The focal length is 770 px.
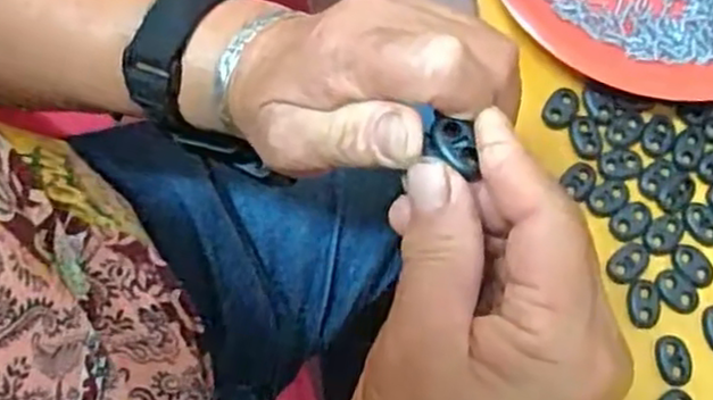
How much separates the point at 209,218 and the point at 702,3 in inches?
11.46

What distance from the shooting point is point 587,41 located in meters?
0.380

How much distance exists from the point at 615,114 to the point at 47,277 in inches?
10.54

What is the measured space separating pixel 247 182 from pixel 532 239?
25.9 cm

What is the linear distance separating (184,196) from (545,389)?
0.292m

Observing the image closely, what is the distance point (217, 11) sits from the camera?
307 millimetres

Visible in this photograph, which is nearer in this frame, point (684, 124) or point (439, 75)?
point (439, 75)

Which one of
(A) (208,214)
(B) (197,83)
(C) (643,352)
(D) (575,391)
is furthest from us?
(A) (208,214)

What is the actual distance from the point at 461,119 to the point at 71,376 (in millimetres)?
141

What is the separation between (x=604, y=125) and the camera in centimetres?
37.5

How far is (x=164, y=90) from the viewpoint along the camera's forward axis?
31.1 centimetres

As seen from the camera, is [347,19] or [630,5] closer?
[347,19]

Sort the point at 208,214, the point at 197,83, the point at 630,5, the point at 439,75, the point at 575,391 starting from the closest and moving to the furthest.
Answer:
the point at 575,391 → the point at 439,75 → the point at 197,83 → the point at 630,5 → the point at 208,214

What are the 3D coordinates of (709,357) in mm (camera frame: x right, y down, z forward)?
(161, 72, 348)

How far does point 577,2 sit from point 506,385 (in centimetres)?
25.6

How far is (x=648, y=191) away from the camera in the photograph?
1.203ft

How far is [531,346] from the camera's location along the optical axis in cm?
19.5

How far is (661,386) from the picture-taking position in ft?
1.138

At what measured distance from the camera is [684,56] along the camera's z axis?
0.378 metres

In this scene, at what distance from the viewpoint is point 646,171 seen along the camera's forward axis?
1.210 ft

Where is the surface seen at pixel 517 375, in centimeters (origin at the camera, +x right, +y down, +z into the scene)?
(4.1, 4.4, 19.4)

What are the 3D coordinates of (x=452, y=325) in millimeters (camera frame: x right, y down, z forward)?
(26, 34, 209)

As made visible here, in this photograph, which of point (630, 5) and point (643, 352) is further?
point (630, 5)
